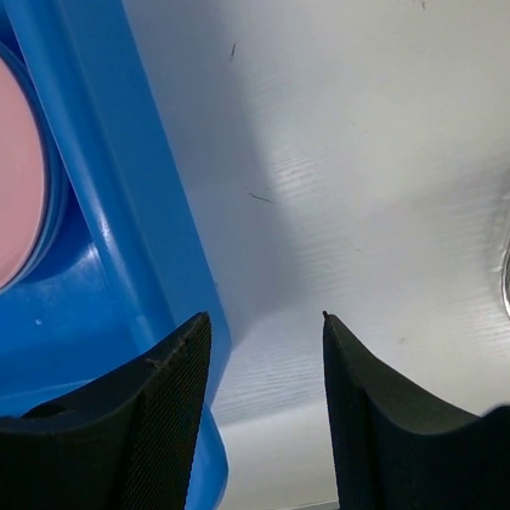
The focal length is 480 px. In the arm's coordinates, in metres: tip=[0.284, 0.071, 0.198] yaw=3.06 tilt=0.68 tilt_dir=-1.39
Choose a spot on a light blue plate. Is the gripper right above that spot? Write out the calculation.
Light blue plate: at (56, 207)
Where the gripper would land: (334, 233)
Error right in the image ≈ -0.183 m
Error up in the image ≈ 0.019 m
Image right, in the arm's axes = (cos(yaw), sin(yaw)) = (cos(3.06), sin(3.06)) = (-0.997, 0.082)
Image up, in the arm's axes = (-sin(yaw), cos(yaw)) = (-0.082, -0.997)
Move = error right × image right + error up × image up = -0.183 × (-0.997, 0.082) + 0.019 × (-0.082, -0.997) = (0.181, -0.034) m
Goal = tip + move = (0.284, 0.071) + (0.181, -0.034) = (0.465, 0.037) m
Length of the move = √(0.181² + (-0.034)²) = 0.184 m
Lined up (within 0.02 m)? 0.184 ≥ 0.02, so no
